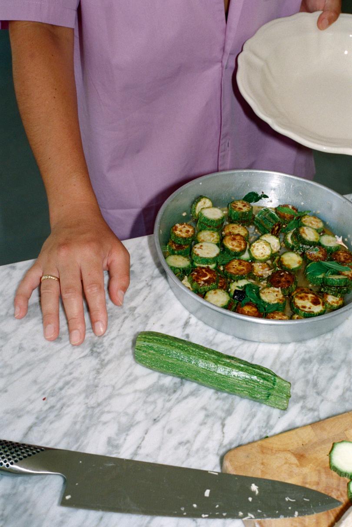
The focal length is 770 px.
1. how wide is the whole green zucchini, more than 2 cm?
yes
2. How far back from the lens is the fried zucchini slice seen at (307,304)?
78.0 cm
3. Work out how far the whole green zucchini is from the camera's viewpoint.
74.0 cm
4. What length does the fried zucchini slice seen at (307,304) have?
3.6 cm
